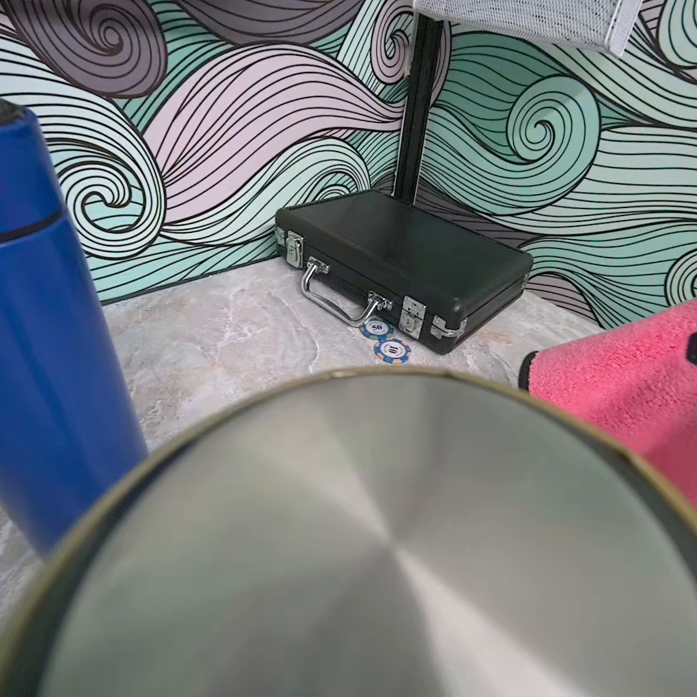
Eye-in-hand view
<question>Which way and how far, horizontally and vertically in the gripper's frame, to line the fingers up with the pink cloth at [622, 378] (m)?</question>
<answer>right 0.147 metres and down 0.035 metres</answer>
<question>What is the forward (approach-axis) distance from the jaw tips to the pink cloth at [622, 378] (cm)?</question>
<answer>about 15.0 centimetres</answer>
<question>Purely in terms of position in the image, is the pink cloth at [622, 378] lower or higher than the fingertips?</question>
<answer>higher</answer>
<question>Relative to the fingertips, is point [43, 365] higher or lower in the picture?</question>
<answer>higher</answer>
